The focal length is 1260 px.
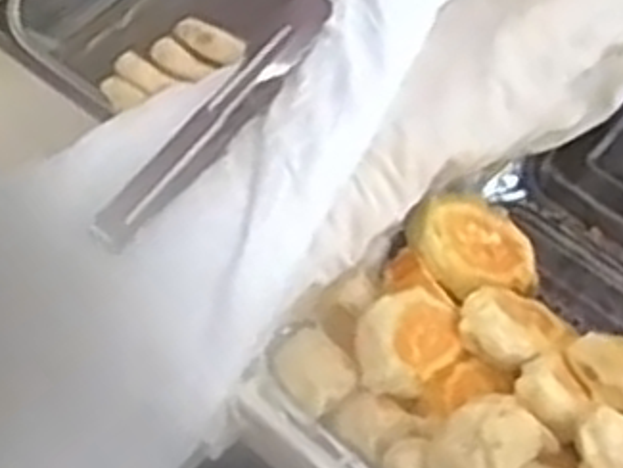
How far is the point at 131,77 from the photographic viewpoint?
1.008 m

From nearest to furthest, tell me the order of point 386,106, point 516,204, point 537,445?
1. point 537,445
2. point 386,106
3. point 516,204

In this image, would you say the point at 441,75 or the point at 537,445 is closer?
the point at 537,445

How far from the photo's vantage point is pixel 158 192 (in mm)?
858

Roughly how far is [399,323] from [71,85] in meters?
0.351

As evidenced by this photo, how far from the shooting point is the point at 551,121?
0.919m

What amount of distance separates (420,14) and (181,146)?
8.35 inches

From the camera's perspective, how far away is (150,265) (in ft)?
2.742

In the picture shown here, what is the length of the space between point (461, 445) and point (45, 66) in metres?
0.478

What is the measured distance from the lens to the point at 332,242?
0.858 meters

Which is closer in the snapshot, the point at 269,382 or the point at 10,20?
the point at 269,382

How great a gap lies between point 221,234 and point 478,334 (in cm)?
19.0

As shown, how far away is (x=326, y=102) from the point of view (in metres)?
0.875

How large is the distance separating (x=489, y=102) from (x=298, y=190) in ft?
0.509

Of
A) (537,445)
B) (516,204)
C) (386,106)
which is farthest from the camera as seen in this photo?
(516,204)

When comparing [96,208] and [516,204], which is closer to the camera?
[96,208]

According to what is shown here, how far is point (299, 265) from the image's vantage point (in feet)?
2.753

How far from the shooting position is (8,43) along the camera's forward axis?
3.445 feet

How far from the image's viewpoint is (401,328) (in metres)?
0.836

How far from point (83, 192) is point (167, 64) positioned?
188 mm

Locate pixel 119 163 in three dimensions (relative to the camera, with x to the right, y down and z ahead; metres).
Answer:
(-0.127, -0.047, 0.866)

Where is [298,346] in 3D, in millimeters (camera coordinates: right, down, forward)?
(-9, 76, 857)

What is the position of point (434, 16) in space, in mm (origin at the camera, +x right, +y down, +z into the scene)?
(93, -165, 948)
